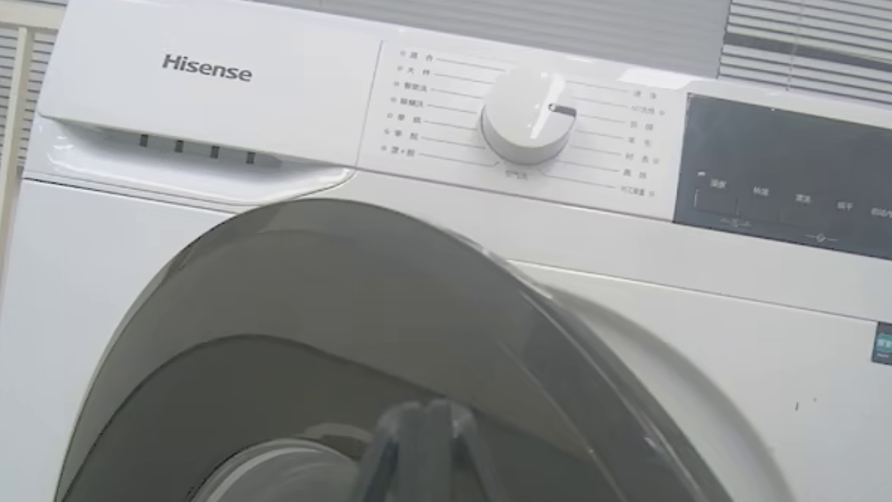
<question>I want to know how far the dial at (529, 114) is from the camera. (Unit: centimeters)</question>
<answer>about 38.0 cm</answer>
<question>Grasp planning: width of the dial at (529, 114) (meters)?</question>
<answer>about 0.046 m</answer>
